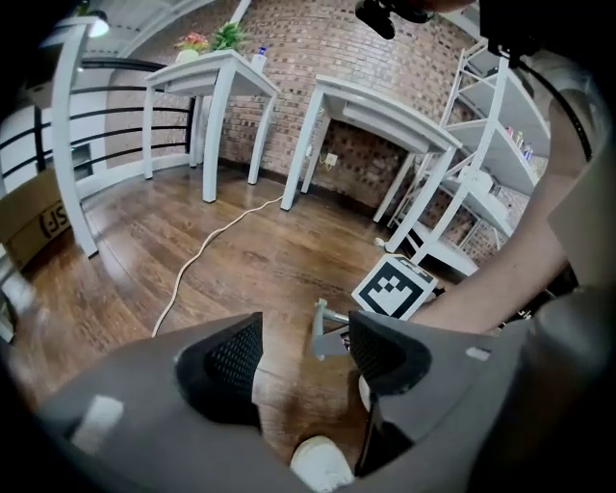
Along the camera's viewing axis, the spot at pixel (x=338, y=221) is 39.7 inches out.
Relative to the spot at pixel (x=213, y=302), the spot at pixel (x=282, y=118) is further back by 28.2 inches.
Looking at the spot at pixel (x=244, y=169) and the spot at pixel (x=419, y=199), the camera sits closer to the spot at pixel (x=419, y=199).
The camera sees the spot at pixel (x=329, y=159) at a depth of 45.7 inches.
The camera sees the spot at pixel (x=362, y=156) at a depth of 42.9 inches.
